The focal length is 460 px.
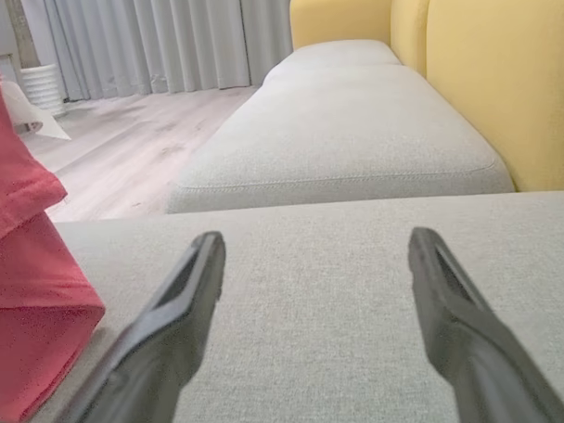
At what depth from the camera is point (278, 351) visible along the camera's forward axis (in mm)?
282

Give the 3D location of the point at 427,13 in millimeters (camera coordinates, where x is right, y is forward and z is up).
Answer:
(519, 1593, 709)

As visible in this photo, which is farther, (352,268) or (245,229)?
(245,229)

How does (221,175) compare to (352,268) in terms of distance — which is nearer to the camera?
(352,268)

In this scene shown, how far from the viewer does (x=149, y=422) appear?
7.1 centimetres

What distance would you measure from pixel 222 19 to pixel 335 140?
3.386 metres

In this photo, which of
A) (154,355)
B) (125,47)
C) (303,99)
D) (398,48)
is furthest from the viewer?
(125,47)

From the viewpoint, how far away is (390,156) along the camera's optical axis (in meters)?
0.710

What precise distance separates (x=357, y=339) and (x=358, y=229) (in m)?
0.152

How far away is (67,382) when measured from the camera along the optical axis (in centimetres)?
28.0

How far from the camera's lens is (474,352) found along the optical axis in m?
0.074

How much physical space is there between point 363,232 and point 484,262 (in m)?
0.110

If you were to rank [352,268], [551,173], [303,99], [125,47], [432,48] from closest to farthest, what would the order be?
[352,268], [551,173], [303,99], [432,48], [125,47]

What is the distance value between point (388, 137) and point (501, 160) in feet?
0.607

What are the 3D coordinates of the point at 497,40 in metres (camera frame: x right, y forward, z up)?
(0.394, 0.807, 0.314)

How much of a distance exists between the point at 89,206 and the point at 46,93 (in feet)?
7.143

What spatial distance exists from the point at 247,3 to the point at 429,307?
13.150 ft

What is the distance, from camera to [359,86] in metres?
1.184

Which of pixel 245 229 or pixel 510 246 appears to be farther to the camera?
pixel 245 229

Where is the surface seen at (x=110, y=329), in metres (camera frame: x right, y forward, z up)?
(-0.115, 0.317, -0.080)

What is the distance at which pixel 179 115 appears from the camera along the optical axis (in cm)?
308.1

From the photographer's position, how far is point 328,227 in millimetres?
432

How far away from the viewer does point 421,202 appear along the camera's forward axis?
0.485 m
